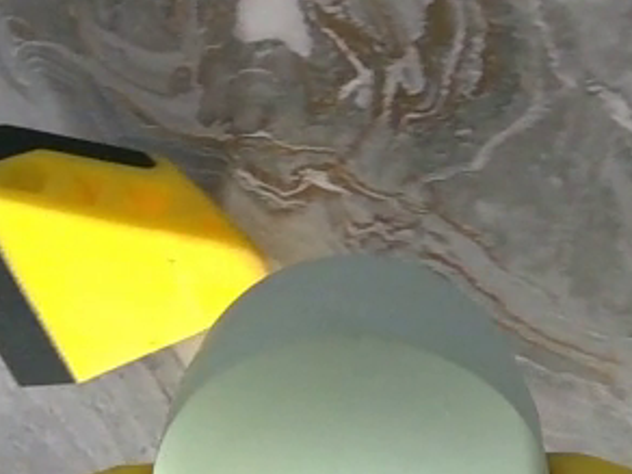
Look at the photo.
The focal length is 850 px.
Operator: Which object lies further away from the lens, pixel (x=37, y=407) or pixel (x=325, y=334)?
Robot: Pixel (x=37, y=407)
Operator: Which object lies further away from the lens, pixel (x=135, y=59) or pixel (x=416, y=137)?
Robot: Pixel (x=135, y=59)
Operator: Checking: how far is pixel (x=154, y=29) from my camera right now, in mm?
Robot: 202 mm
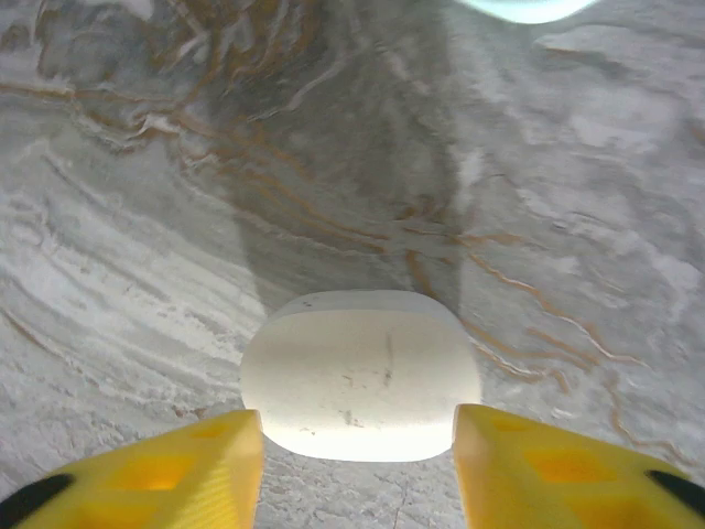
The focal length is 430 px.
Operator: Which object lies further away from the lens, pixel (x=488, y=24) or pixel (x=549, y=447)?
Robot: Pixel (x=488, y=24)
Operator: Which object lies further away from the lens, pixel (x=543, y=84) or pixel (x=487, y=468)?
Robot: Pixel (x=543, y=84)
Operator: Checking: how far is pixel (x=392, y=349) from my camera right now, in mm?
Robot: 96 mm
